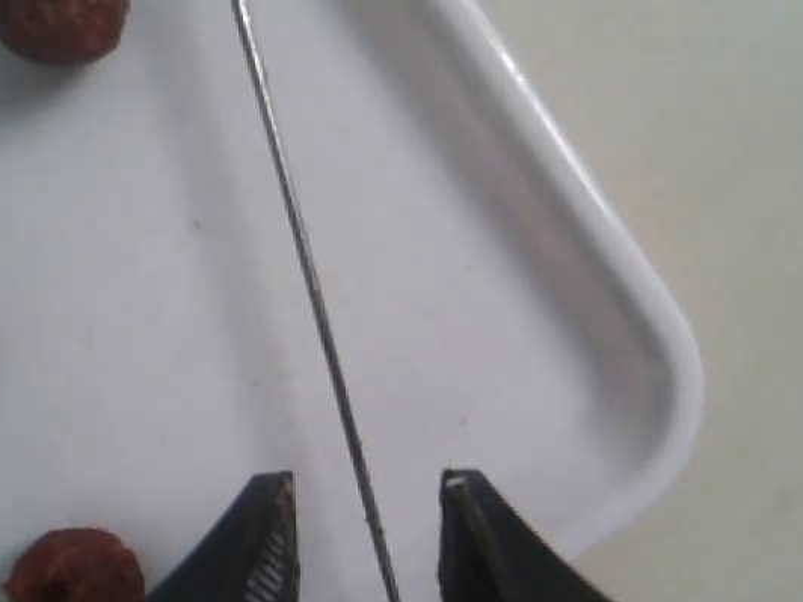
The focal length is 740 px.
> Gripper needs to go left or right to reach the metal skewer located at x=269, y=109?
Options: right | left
left
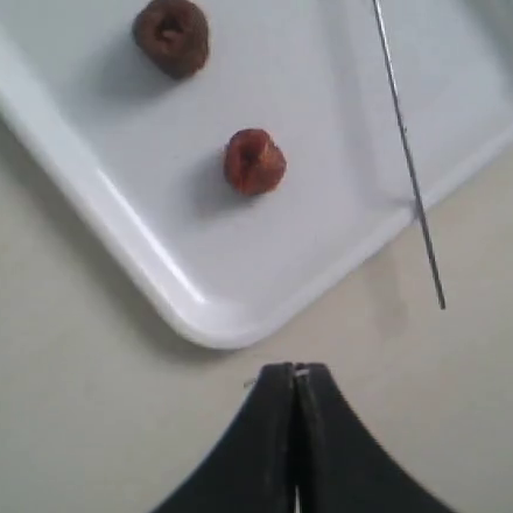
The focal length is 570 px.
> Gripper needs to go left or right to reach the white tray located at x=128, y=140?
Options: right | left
left
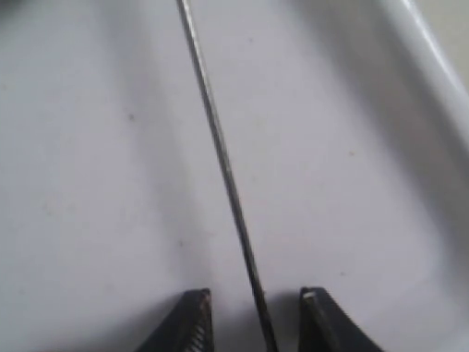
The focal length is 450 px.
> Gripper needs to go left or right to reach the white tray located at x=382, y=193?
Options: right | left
right
